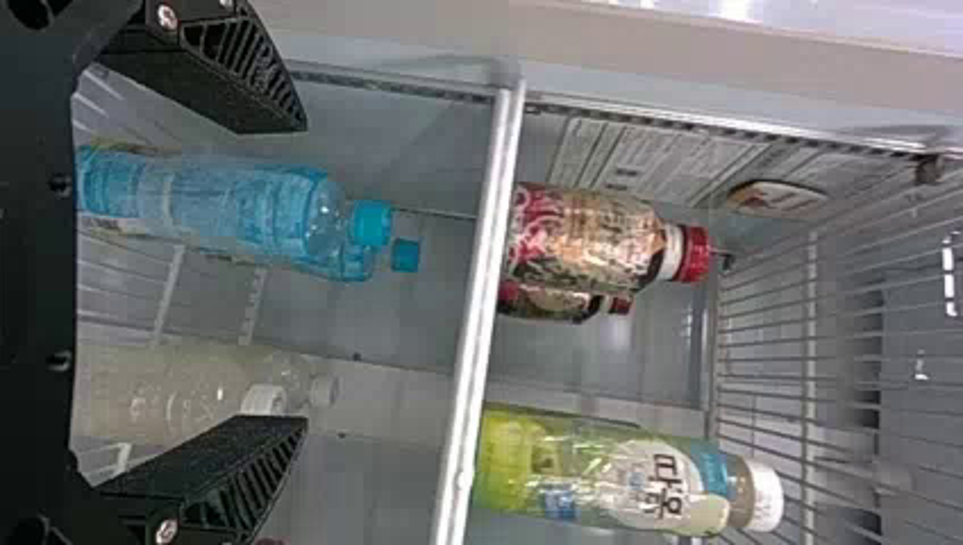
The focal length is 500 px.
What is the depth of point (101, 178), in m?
0.30
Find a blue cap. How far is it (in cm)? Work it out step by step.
Pixel: (369, 232)
Endpoints: (371, 200), (371, 246)
Size in pixels = 246 - 200 = 46 px
Real size ≈ 3.0 cm
Distance = focal length · real size / size in pixels = 500 · 3.0 / 46 = 32.6 cm
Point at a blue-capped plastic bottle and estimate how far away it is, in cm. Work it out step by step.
Pixel: (248, 210)
Endpoints: (226, 252), (238, 160)
Size in pixels = √((238 - 226)² + (252 - 160)²) = 93 px
Real size ≈ 6.1 cm
Distance = focal length · real size / size in pixels = 500 · 6.1 / 93 = 32.8 cm
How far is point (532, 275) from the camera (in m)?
0.30
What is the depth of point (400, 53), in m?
0.30
